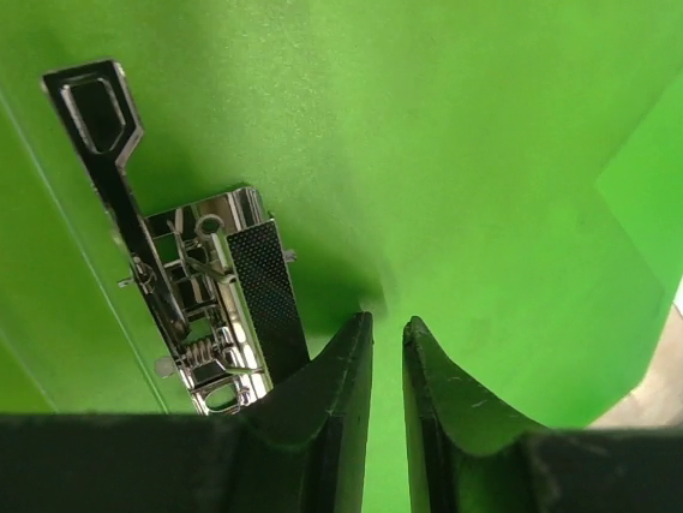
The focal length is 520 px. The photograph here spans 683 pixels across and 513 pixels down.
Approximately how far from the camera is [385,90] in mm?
114

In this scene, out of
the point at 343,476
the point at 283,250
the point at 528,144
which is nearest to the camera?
the point at 343,476

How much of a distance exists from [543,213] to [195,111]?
118 mm

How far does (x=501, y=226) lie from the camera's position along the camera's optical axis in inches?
6.32

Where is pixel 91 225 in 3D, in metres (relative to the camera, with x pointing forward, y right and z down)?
(0.099, -0.046, -0.006)

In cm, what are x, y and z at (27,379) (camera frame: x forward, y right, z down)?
(10.9, -6.4, 2.5)

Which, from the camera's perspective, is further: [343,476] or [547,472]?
[343,476]

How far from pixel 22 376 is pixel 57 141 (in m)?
0.051

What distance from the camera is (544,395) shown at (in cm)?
24.0

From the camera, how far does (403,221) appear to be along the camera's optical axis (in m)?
0.138

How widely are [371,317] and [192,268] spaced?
2.08 inches

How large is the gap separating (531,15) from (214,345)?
0.110 m

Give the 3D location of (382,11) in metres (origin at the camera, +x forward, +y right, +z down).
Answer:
(0.105, 0.008, -0.049)

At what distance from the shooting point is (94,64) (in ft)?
0.283

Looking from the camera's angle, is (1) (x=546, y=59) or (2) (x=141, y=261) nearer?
(2) (x=141, y=261)

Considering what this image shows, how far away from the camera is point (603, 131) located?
160mm

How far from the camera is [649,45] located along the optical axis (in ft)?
0.492

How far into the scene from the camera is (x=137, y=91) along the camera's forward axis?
0.091m

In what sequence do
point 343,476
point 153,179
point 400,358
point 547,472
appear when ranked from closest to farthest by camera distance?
point 547,472 < point 343,476 < point 153,179 < point 400,358

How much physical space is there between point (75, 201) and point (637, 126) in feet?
0.553

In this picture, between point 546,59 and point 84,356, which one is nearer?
point 84,356

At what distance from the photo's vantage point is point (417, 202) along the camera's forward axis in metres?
0.136
